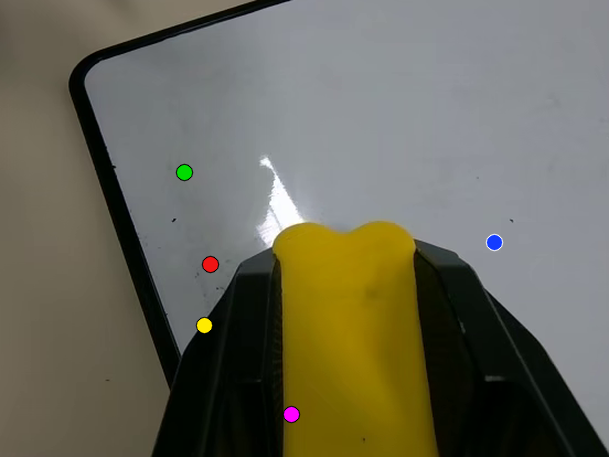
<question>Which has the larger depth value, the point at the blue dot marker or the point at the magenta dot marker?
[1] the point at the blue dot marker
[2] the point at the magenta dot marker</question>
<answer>1</answer>
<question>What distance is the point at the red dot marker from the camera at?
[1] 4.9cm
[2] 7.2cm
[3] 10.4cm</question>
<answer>3</answer>
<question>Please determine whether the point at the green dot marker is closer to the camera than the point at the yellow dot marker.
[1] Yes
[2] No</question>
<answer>2</answer>
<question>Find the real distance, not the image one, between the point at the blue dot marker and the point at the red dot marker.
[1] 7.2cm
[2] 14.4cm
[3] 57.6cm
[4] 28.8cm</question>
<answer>1</answer>
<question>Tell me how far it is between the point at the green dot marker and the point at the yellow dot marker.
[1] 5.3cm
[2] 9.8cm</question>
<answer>1</answer>
